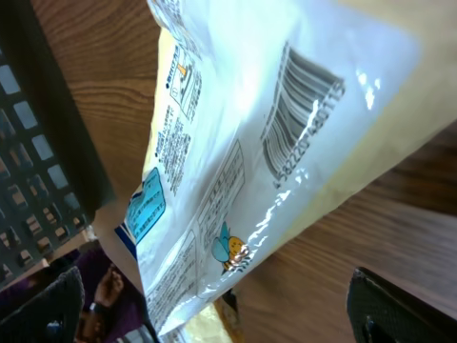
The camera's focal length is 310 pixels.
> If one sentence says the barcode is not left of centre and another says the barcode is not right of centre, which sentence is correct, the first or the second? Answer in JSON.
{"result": "the first"}
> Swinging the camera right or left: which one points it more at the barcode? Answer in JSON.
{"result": "right"}
